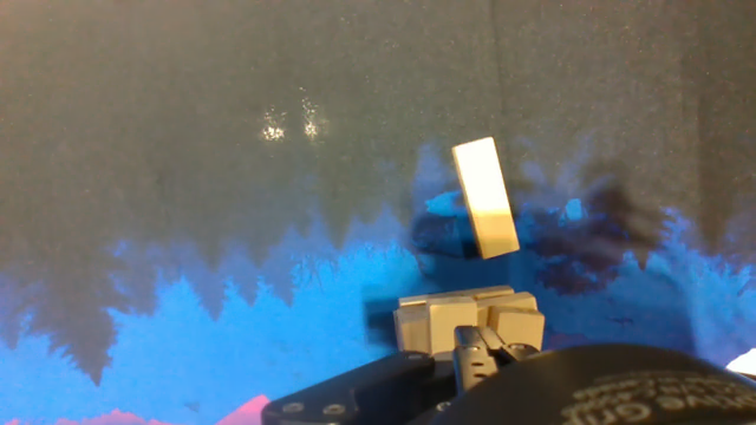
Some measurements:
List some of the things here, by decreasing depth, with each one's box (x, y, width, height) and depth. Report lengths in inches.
wooden block: [452, 137, 68, 122], 13.9 in
wooden block: [399, 286, 115, 21], 13.4 in
wooden block: [477, 292, 60, 34], 11.4 in
wooden block: [395, 306, 35, 47], 11.2 in
wooden block: [425, 296, 52, 58], 10.6 in
wooden block: [489, 306, 56, 45], 10.5 in

